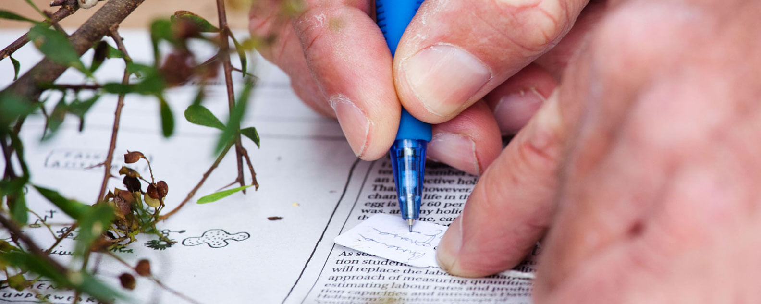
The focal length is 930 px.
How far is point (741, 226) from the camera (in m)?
0.148
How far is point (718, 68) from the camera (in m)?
0.149
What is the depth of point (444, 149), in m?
0.240
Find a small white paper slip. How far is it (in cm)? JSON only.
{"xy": [395, 239], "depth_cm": 21.4}
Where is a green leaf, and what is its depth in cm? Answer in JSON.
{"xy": [235, 117], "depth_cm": 14.8}
